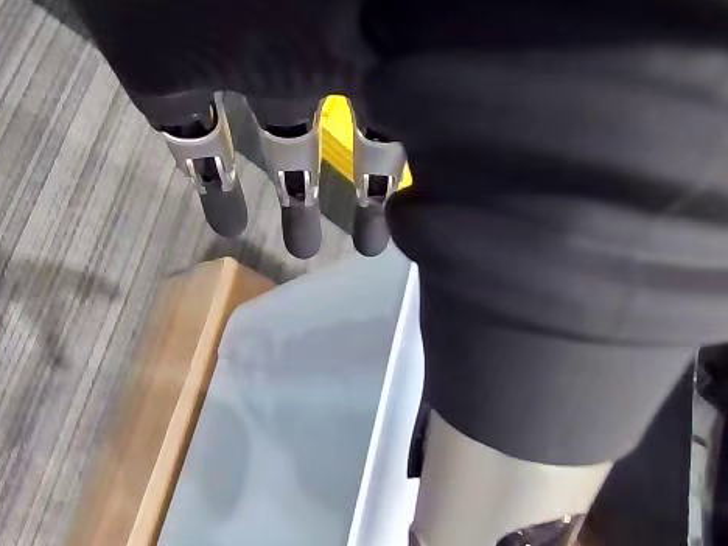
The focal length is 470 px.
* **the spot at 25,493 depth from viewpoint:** 0.482 meters.
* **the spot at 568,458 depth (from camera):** 0.073 meters.
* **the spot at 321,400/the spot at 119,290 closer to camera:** The spot at 321,400.
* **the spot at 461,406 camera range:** 0.078 meters.
